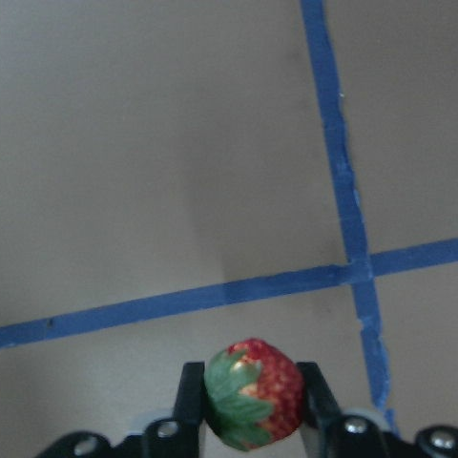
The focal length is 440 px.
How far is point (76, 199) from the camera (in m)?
0.192
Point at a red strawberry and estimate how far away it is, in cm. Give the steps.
Location: (254, 384)
Edges: (209, 408), (301, 376)
Apparent size = √((301 − 209)² + (408 − 376)²) = 97 px
Physical size ≈ 3.0 cm
Depth = focal length × physical size / apparent size = 440 × 3.0 / 97 = 13.6 cm
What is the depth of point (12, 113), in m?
0.189
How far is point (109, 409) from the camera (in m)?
0.201
